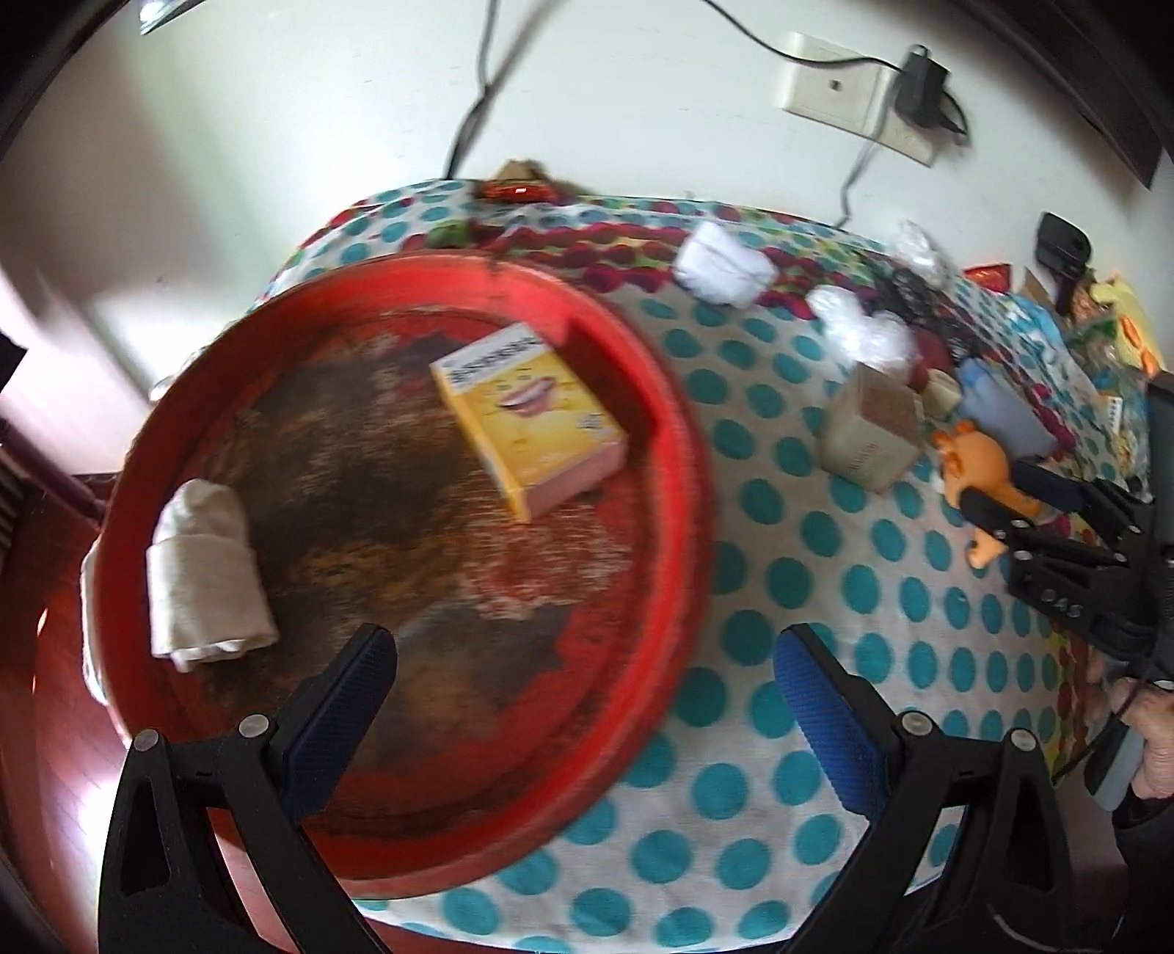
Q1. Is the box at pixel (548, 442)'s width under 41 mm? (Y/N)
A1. N

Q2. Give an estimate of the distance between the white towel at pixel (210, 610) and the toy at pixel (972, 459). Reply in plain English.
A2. Close to 373 mm.

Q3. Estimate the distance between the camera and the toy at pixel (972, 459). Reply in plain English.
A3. Estimated at 181 mm.

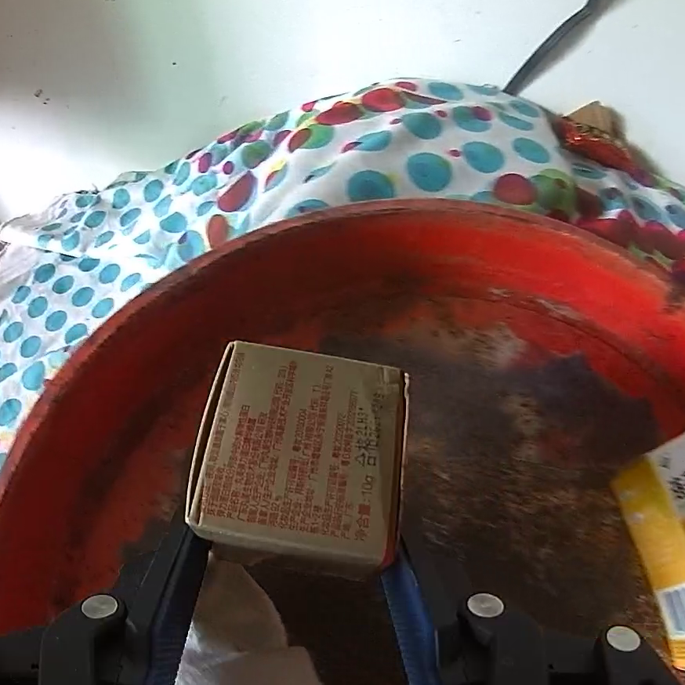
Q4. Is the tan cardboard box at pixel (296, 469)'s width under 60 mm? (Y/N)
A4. Y

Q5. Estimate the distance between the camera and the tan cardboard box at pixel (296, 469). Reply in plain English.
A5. Estimated at 98 mm.

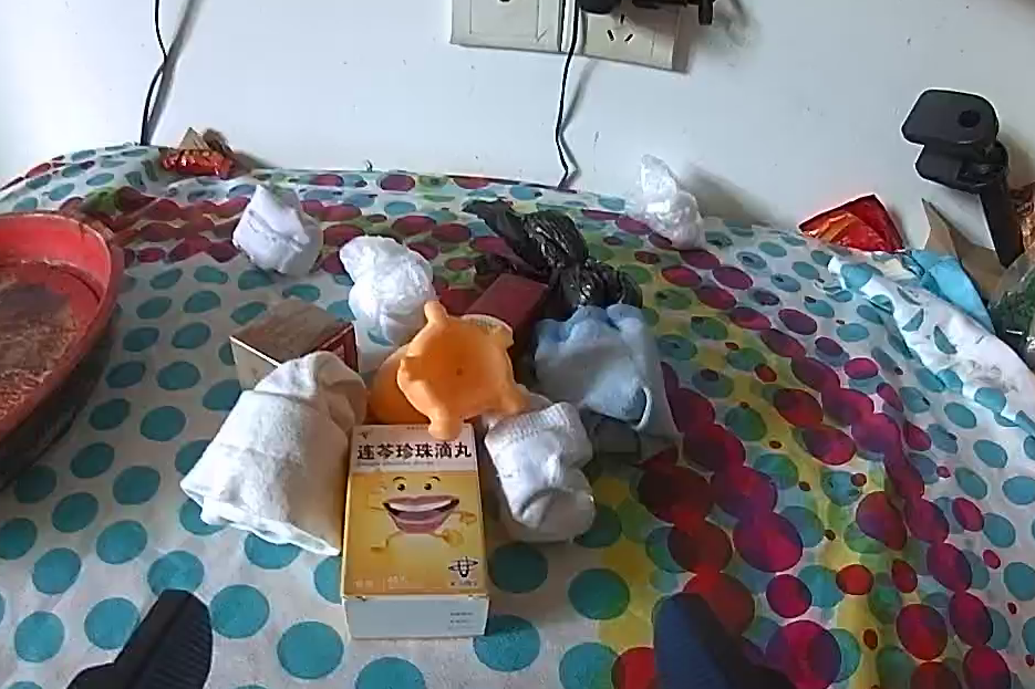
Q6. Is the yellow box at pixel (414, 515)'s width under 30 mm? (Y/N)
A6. N

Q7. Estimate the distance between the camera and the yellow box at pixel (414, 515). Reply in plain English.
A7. Estimated at 249 mm.

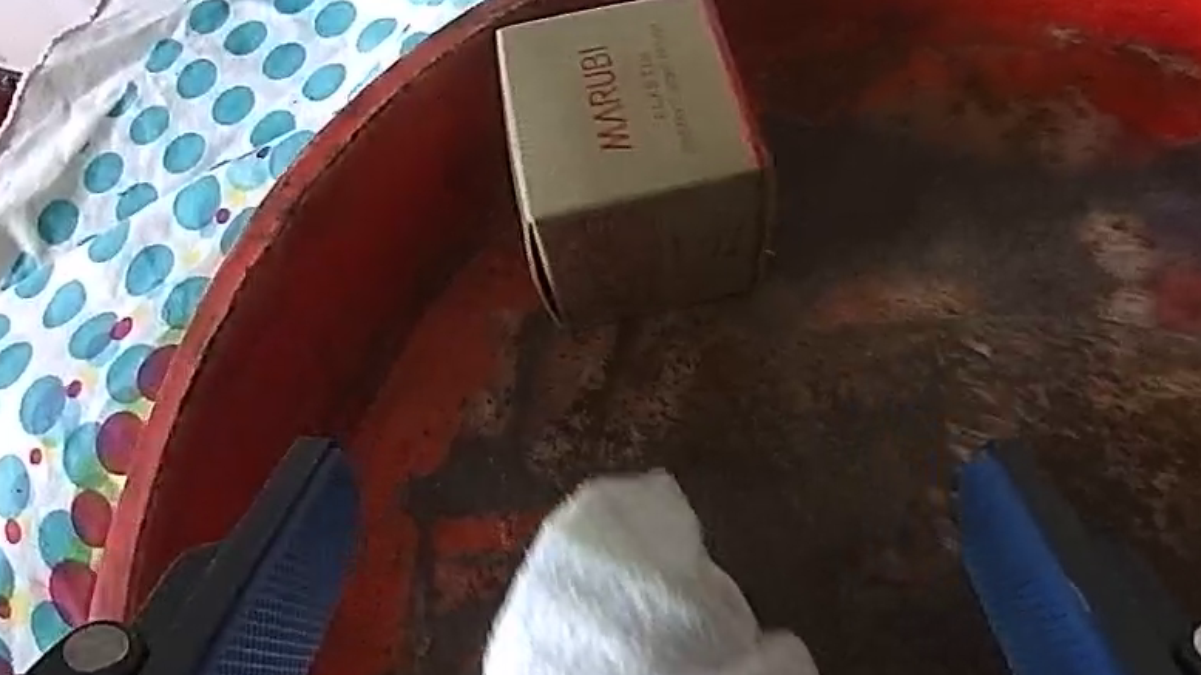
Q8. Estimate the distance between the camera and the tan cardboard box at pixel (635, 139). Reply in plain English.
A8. Estimated at 164 mm.

